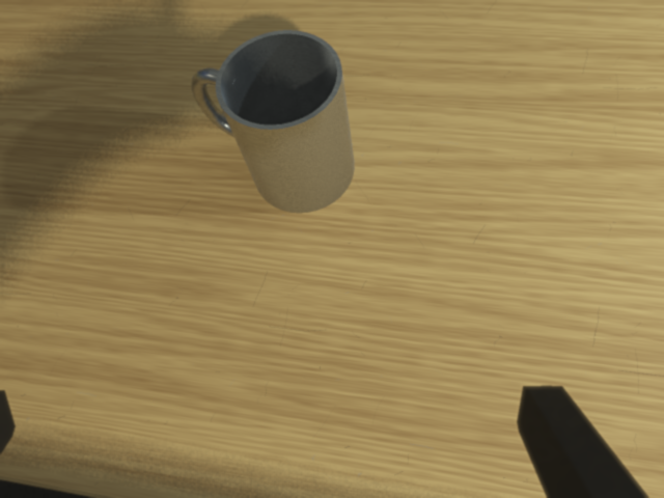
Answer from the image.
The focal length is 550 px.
[INFO] measured depth of the mug: 38 centimetres
[INFO] pixel column 649, row 102 offset from fingertips: right: 25 centimetres / up: 0 centimetres / forward: 33 centimetres
[INFO] fingertip proximity pixel column 382, row 314 or pixel column 404, row 132: pixel column 382, row 314
